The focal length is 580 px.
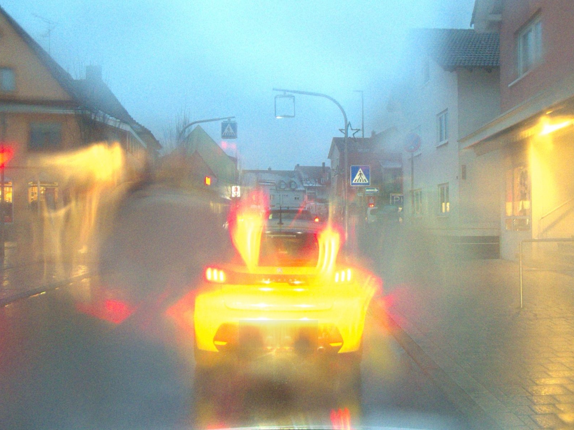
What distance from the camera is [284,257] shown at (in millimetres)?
5396

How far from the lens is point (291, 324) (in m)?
5.29

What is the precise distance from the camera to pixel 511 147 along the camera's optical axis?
53.0ft

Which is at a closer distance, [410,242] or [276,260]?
[276,260]

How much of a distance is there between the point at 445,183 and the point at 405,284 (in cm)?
1205

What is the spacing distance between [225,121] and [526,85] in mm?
16403

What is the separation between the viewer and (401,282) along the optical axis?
40.0ft

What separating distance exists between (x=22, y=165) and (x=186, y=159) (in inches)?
378

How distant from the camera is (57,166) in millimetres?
34132

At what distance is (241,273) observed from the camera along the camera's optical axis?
536 cm

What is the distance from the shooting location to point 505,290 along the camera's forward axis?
403 inches

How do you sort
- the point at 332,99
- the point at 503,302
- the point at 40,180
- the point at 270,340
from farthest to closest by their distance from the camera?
1. the point at 40,180
2. the point at 332,99
3. the point at 503,302
4. the point at 270,340

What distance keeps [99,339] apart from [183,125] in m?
22.2

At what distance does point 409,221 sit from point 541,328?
21.6 m

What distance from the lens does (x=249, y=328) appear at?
5.27m

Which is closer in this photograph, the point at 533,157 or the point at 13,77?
the point at 533,157

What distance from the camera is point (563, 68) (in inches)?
507

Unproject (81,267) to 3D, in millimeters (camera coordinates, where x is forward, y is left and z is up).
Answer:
(18252, 6445, -1557)

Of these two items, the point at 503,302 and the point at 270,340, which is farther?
the point at 503,302

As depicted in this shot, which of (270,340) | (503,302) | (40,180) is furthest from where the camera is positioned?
(40,180)

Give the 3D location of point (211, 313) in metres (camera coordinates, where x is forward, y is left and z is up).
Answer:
(5.40, 0.70, -0.87)

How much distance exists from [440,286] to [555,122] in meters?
3.90

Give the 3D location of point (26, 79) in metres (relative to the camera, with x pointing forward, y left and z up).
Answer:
(34.00, 15.19, 7.56)
